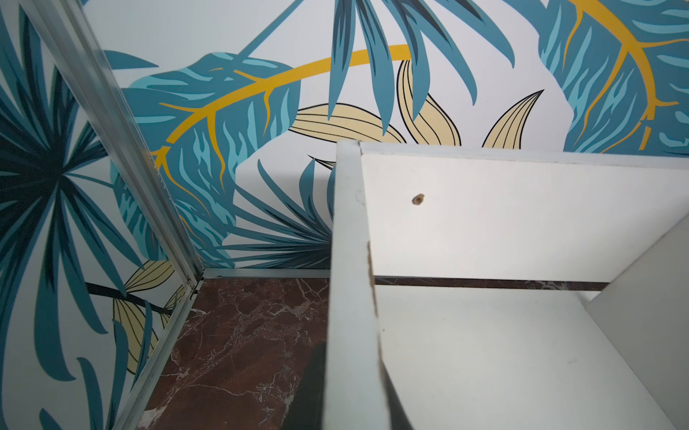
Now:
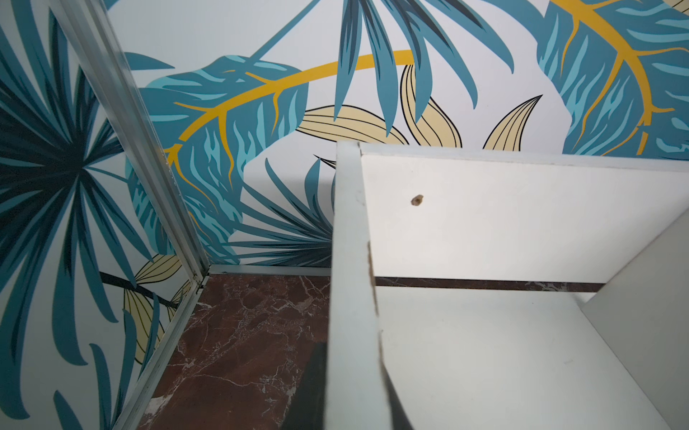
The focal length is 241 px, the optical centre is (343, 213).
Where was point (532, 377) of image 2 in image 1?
[540, 398]
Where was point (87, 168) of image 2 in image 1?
[68, 174]
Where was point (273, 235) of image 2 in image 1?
[268, 237]
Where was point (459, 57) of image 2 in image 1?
[458, 51]
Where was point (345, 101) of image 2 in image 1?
[339, 99]
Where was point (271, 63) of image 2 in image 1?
[261, 61]
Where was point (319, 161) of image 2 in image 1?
[313, 162]
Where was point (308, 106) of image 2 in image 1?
[301, 105]
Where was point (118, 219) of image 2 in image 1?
[104, 226]
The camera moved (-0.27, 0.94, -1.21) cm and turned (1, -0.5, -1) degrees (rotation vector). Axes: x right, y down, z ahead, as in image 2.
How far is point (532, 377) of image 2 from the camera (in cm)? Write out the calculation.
Same point in image 1: (540, 398)
Lens distortion: small, but non-square pixels can throw off triangulation
Estimated depth ≈ 14.8 cm
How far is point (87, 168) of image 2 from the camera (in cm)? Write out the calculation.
Same point in image 1: (68, 174)
Lens distortion: small
Without the rotation = (68, 174) rotated by (-1, 0.5, 1) degrees = (74, 174)
Disparity in x = 74 − 87 = -13 px
Pixels from centre = 74 − 343 = -269 px
Depth = (focal length × move right − pixels from centre × move ahead) / disparity = (241 × (-0.27) − (-269) × (-1.21)) / (-13) = (-65.07 − 325.49) / (-13) = -390.56 / (-13) = 30.0 cm
